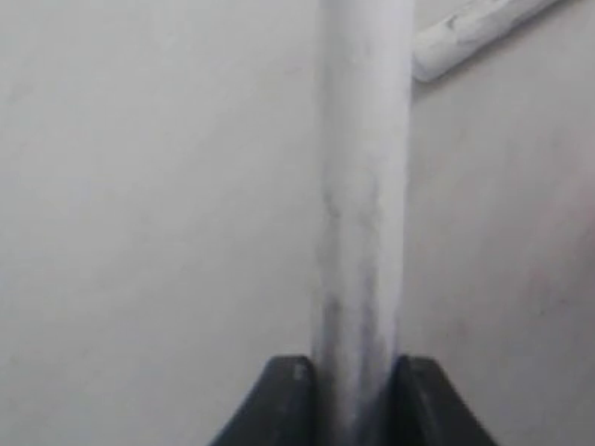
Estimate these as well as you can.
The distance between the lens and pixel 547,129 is 0.23 m.
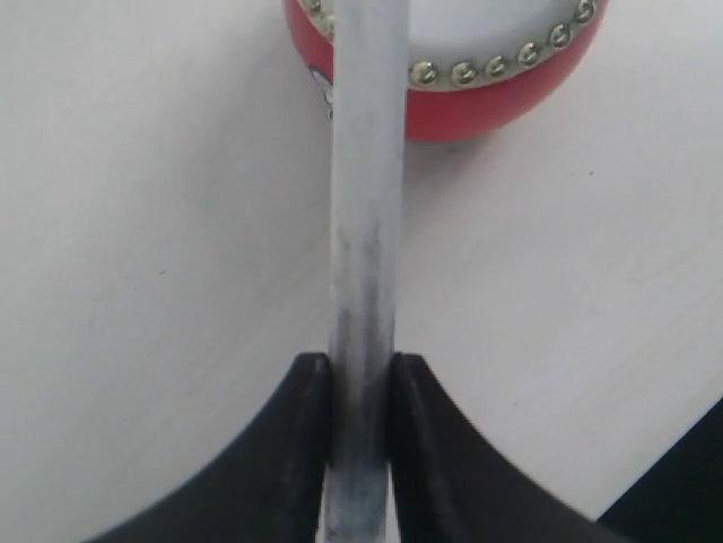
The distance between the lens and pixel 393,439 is 0.11 m.
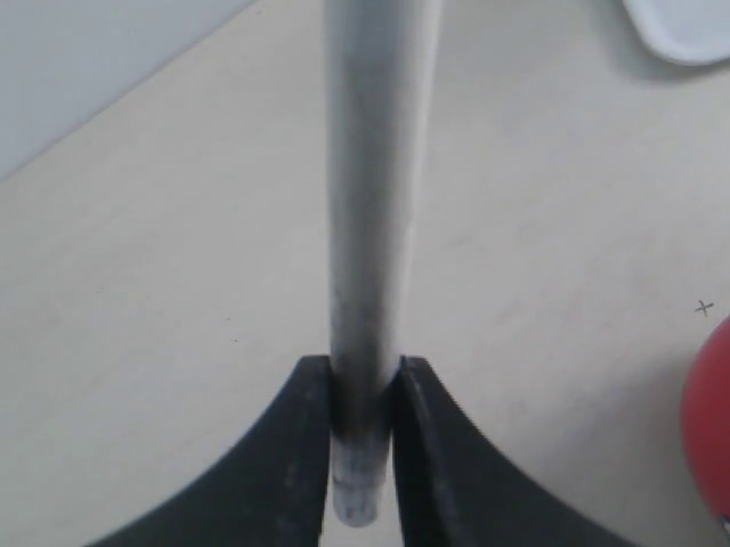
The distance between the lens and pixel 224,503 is 0.07 m.
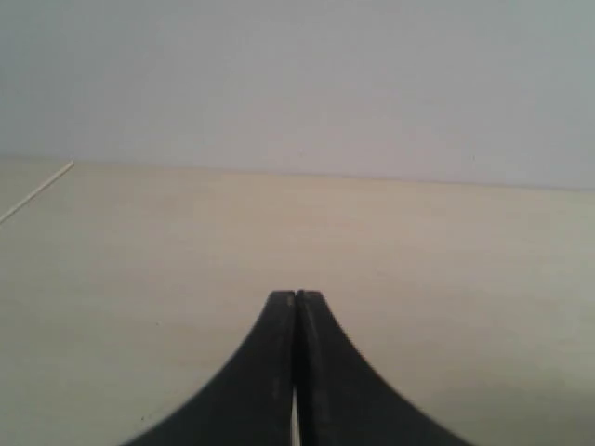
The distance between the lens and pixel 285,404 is 0.07 m.
